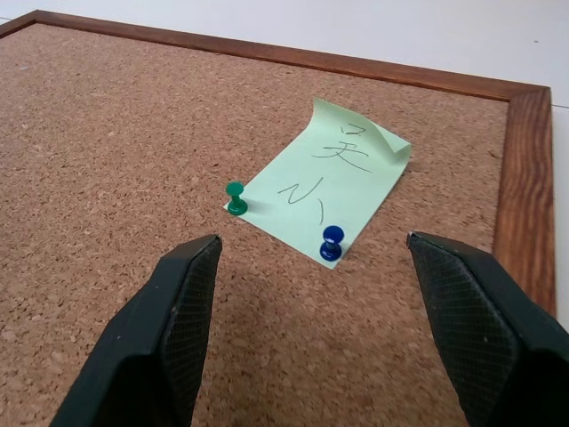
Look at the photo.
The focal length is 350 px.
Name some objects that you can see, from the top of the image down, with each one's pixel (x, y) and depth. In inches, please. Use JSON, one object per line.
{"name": "cork board", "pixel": [116, 153], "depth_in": 6.5}
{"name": "green sticky note", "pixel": [341, 168], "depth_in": 5.8}
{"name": "green push pin", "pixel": [236, 206], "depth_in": 5.3}
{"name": "blue push pin", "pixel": [331, 250], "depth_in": 4.7}

